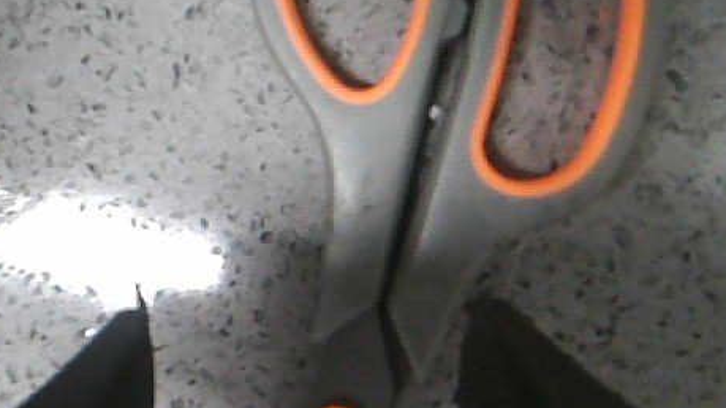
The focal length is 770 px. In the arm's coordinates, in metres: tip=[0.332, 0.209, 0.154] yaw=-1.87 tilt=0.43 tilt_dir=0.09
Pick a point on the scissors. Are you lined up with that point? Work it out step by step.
Scissors: at (412, 238)
Where the gripper would land: (344, 323)
Offset right in the picture ~ 0.013 m
Offset up in the picture ~ 0.016 m
Picture right, in the arm's axes = (cos(yaw), sin(yaw)) = (cos(-1.87), sin(-1.87)) = (-0.295, -0.956)
Picture up, in the arm's axes = (-sin(yaw), cos(yaw)) = (0.956, -0.295)
Move = offset right * picture right + offset up * picture up = 0.013 * (-0.295, -0.956) + 0.016 * (0.956, -0.295) = (0.011, -0.017) m
Target = tip + move = (0.332, 0.209) + (0.011, -0.017) = (0.343, 0.192) m
Length of the move = sqrt(0.011**2 + (-0.017)**2) = 0.02025 m
Lined up (within 0.02 m)? 0.02025 >= 0.02, so no
